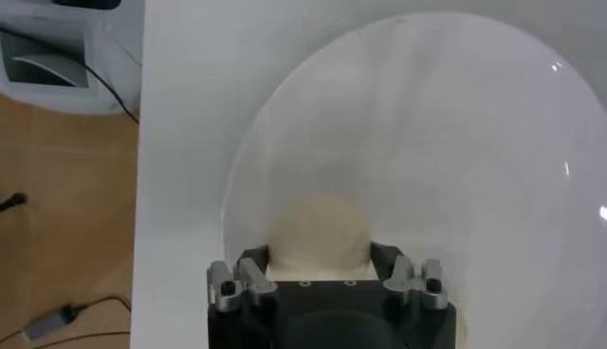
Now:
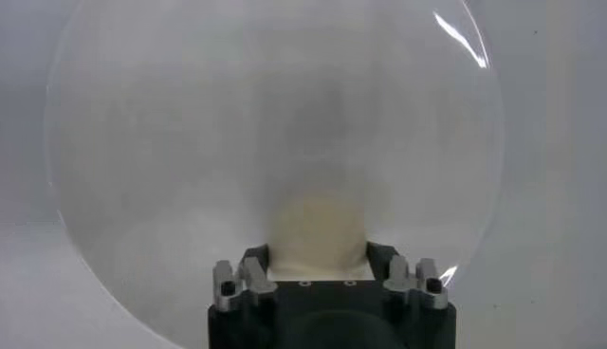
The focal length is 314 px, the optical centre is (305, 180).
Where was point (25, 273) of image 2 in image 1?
[176, 302]
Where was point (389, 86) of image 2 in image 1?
[516, 185]
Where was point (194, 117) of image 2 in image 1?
[339, 192]
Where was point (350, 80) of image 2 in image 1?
[482, 175]
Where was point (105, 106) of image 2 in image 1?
[269, 175]
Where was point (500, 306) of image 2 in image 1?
out of view
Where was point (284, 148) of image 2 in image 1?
[410, 229]
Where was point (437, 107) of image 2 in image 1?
[560, 211]
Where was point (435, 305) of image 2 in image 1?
on the gripper
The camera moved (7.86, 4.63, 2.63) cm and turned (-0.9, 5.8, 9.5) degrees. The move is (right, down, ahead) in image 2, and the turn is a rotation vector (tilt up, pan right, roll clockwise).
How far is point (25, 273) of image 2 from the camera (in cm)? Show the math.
Match in image 1: (176, 302)
Lens distortion: small
Without the rotation = (176, 302) rotated by (0.9, -5.8, -9.5) degrees = (161, 325)
Shift in x = 161 - 25 = 136 px
Pixels from centre = 161 - 305 = -144 px
Depth = (focal length * move right - pixels from centre * move ahead) / shift = (314 * 7.86 - (-144) * 2.63) / 136 = (2468.04 - (-378.72)) / 136 = 2846.76 / 136 = 20.9 cm
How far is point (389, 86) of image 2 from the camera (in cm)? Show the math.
Match in image 1: (516, 185)
Lens distortion: small
Without the rotation = (516, 185) rotated by (0.9, -5.8, -9.5) degrees = (471, 150)
Shift in x = 471 - 389 = 82 px
Pixels from centre = 471 - 305 = 166 px
Depth = (focal length * move right - pixels from centre * move ahead) / shift = (314 * 7.86 - 166 * 2.63) / 82 = (2468.04 - 436.58) / 82 = 2031.46 / 82 = 24.8 cm
